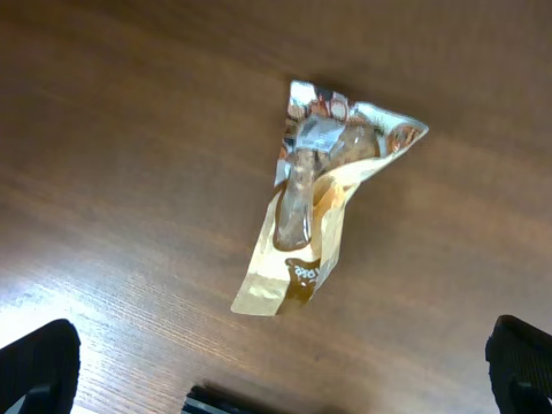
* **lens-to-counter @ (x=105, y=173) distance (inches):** 15.6
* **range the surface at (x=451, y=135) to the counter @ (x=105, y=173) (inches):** 13.9
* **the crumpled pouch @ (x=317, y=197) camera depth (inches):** 12.6
